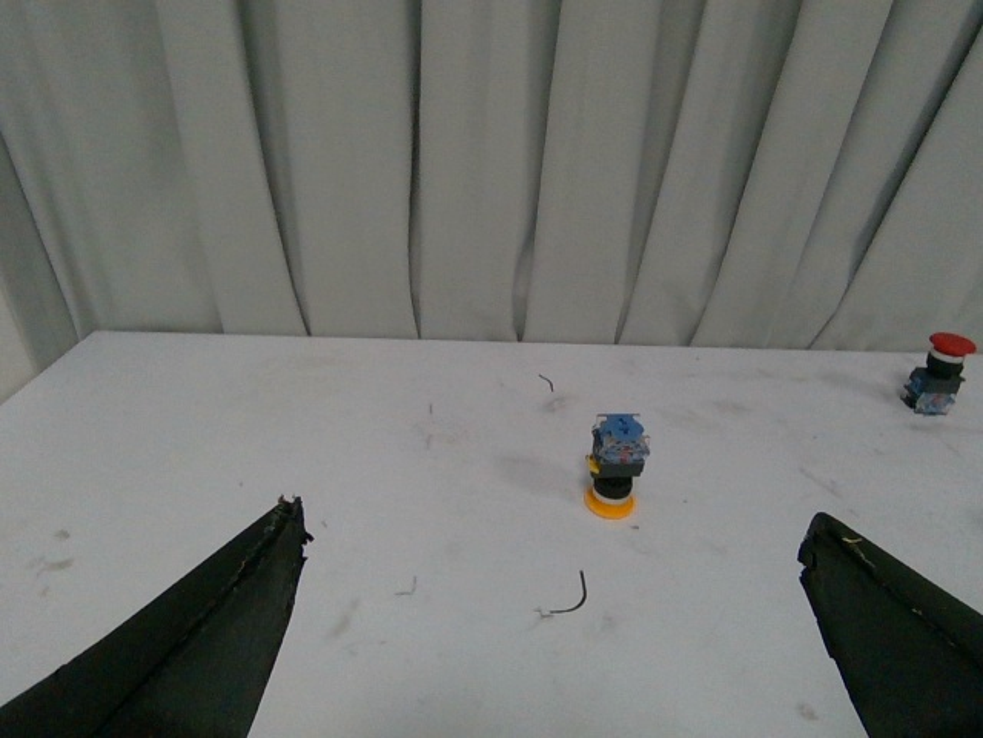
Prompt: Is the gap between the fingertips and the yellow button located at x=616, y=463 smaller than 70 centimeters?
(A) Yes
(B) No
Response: A

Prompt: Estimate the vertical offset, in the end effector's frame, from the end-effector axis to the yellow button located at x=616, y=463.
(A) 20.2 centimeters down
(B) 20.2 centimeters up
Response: A

